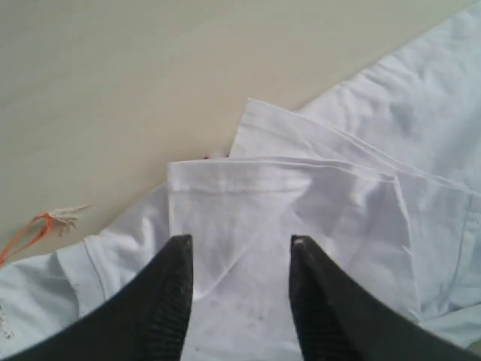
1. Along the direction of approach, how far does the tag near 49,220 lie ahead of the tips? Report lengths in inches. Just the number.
5.6
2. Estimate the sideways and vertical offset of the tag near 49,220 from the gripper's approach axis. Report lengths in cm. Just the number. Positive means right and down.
[-14.1, 6.4]
